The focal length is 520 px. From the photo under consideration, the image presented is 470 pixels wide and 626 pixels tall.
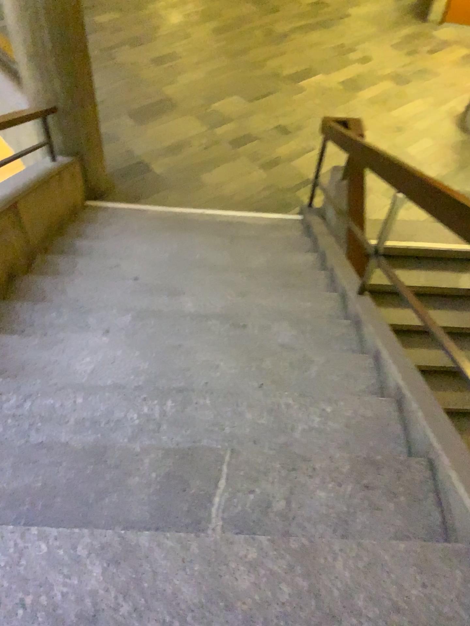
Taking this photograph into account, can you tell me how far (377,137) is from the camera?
4.60 meters

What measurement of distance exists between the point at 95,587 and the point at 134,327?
1399 mm

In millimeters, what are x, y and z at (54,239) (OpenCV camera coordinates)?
(-1259, -468, 3625)

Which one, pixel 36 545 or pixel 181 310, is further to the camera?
pixel 181 310

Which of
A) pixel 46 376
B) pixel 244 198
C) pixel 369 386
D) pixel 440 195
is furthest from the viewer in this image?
pixel 244 198

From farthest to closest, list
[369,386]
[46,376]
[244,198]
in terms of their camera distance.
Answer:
[244,198]
[369,386]
[46,376]

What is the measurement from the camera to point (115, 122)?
4574 millimetres

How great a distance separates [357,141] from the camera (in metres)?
2.97

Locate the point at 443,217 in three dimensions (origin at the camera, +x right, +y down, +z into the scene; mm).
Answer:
(796, -339, 1977)

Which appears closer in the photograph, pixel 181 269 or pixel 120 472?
pixel 120 472

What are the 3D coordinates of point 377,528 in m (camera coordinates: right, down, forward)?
(0.44, 0.68, 1.60)

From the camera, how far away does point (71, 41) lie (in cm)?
368

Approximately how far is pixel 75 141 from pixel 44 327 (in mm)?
2204

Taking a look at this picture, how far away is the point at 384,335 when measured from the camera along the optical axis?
2469 mm

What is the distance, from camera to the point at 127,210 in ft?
14.6

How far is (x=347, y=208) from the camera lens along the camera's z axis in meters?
3.92

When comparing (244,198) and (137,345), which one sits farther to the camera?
(244,198)

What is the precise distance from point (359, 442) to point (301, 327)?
0.91m

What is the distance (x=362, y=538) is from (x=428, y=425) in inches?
20.7

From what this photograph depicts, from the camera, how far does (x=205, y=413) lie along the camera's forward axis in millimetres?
2014

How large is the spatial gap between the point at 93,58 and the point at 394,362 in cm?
315

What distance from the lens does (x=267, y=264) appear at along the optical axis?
3547 mm

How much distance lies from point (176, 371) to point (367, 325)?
1096 mm
